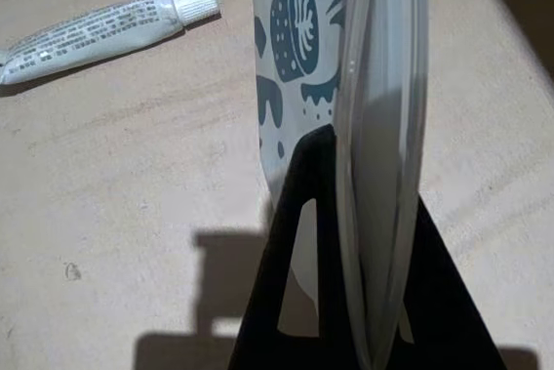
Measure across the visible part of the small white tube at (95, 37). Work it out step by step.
Real size ≈ 1.4 cm
Opposite edges: (88, 13), (102, 60)
Size in the image = √((102 - 88)² + (60 - 13)²) = 49 px
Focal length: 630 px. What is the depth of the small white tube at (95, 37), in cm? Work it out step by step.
Distance = focal length · real size / size in the image = 630 · 1.4 / 49 = 18.0 cm
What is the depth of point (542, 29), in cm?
19.5
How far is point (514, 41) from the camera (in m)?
0.195
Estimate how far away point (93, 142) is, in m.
0.193
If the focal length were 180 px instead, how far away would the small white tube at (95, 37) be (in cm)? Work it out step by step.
Distance = focal length · real size / size in the image = 180 · 1.4 / 49 = 5.1 cm
